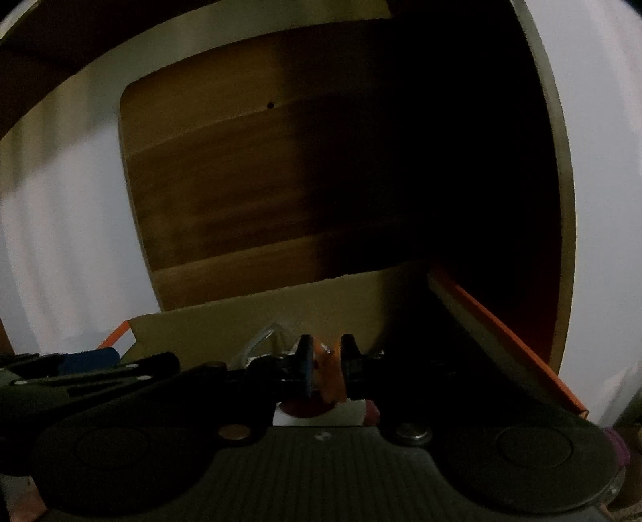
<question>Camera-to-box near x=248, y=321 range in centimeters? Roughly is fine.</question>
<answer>24</answer>
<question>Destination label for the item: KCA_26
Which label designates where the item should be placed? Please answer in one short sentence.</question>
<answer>The item should be placed at KCA_26.</answer>
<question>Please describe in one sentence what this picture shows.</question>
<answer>A dark gripper is positioned over an open cardboard box with orange edges, with a brown wooden board behind it in a dimly lit scene.</answer>
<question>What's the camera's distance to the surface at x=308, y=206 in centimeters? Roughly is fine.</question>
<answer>28</answer>
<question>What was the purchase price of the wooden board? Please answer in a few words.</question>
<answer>The photo cannot tell.</answer>
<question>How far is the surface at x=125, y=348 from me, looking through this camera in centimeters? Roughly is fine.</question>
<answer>22</answer>
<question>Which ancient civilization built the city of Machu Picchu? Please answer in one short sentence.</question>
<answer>The Inca civilization built Machu Picchu.</answer>
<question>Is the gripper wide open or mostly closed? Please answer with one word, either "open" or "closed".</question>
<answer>Closed</answer>
